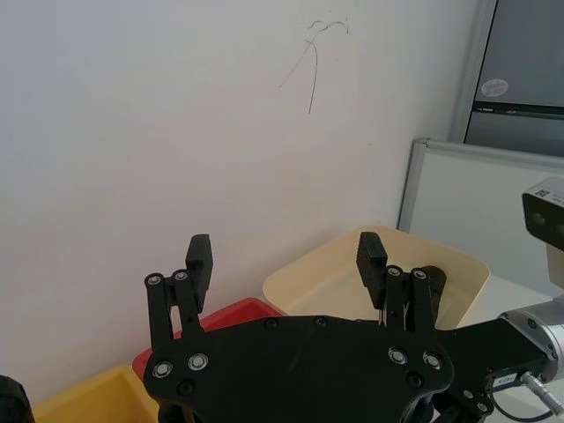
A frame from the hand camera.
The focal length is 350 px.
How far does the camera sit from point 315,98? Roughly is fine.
Around 0.54 metres.
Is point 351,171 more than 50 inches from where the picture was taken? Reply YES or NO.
NO.
